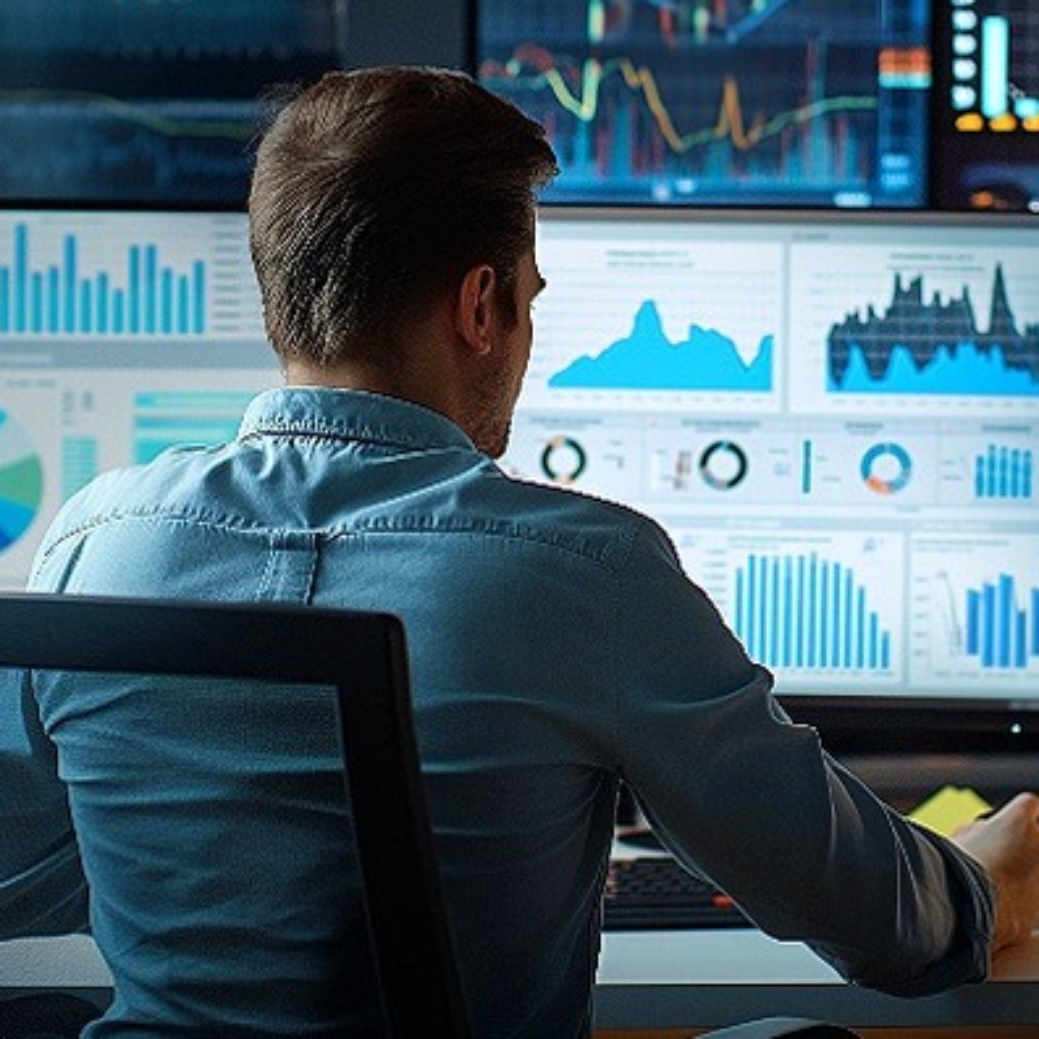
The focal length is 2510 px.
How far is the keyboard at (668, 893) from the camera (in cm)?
209.0
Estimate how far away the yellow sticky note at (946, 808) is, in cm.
232.4
